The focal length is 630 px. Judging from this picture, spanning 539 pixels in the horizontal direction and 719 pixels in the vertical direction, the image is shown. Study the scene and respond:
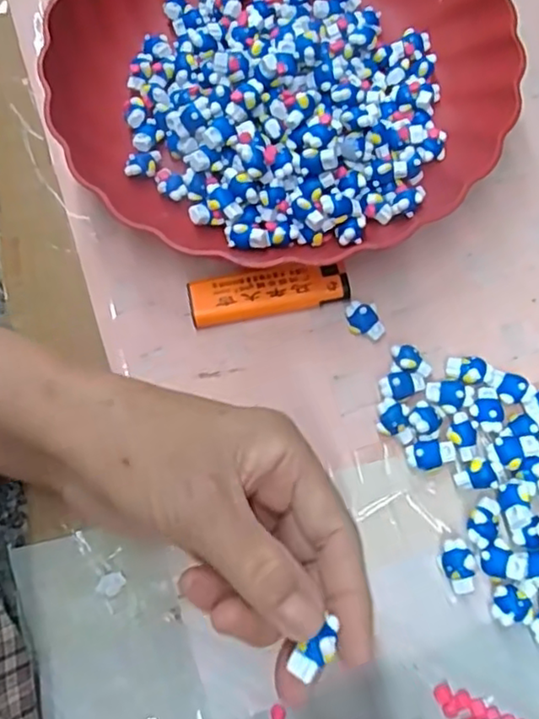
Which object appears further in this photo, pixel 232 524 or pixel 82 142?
pixel 82 142

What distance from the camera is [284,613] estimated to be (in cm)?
21.8

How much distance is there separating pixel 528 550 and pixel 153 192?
0.254m

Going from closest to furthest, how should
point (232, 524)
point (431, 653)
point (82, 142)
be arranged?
point (232, 524) → point (431, 653) → point (82, 142)

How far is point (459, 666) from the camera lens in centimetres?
28.3

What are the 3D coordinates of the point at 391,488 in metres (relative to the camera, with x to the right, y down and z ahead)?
(0.057, 0.059, 0.301)

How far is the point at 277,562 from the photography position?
0.216 metres

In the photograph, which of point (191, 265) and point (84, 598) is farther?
point (191, 265)

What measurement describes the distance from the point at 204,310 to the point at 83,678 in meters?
0.170

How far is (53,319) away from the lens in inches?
12.82

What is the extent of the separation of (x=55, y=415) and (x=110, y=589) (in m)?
0.101

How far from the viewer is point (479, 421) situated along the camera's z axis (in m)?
0.301

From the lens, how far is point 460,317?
324mm

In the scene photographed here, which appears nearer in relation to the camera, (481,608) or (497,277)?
(481,608)

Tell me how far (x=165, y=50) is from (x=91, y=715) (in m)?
0.338

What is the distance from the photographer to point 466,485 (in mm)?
296

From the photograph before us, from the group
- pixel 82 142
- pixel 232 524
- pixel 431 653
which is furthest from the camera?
pixel 82 142

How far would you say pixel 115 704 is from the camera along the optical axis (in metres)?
0.283

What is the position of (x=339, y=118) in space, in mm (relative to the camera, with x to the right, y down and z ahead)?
(36, -125, 314)

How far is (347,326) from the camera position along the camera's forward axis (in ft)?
1.051

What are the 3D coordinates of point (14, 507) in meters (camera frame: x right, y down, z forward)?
(-0.122, 0.070, 0.311)

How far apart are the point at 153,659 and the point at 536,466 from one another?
189mm
